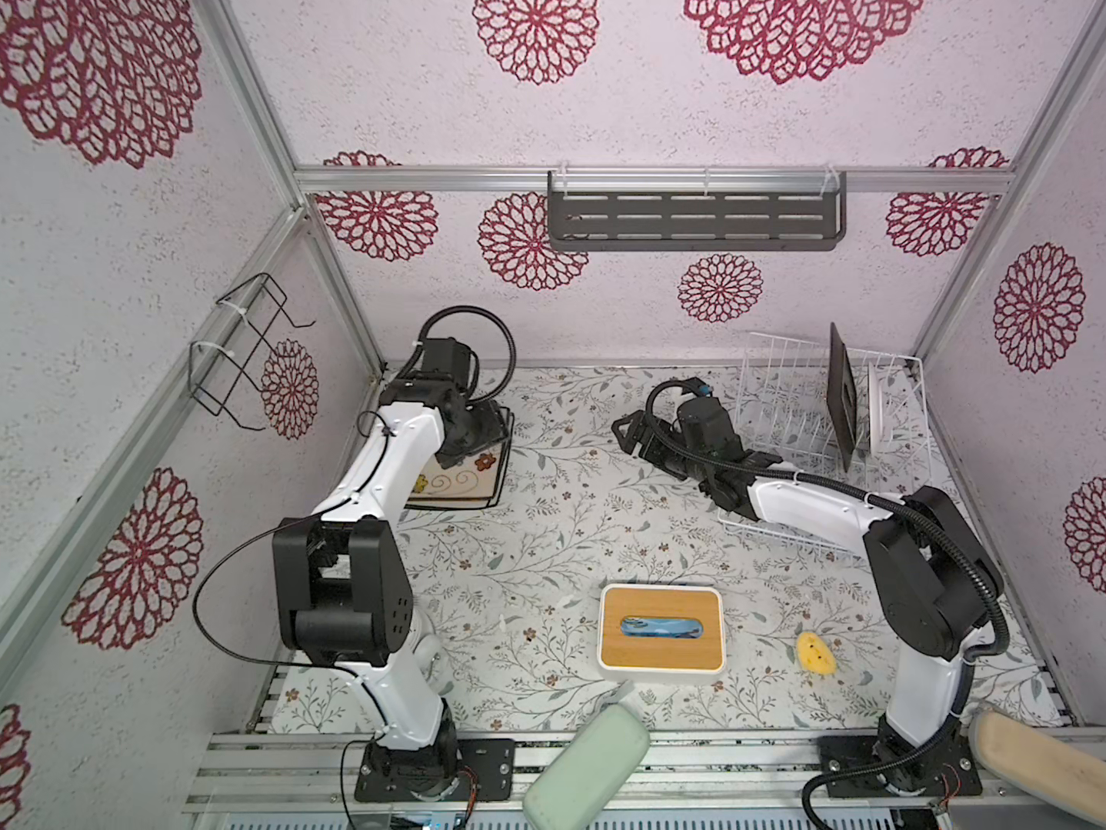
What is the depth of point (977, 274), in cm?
107.6
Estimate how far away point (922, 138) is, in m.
0.91
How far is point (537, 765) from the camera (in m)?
0.77
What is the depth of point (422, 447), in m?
0.60
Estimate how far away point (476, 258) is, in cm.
107.2
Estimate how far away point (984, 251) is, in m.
1.03
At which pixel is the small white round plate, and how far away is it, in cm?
(876, 405), 99.0 cm
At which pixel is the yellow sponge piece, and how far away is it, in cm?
(813, 653), 83.3 cm
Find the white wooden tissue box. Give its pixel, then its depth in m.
(643, 629), 0.859 m
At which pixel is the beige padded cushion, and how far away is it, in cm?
(1018, 754), 74.8 cm
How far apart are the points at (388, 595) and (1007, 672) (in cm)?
87.5
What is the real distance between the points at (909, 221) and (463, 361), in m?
0.83
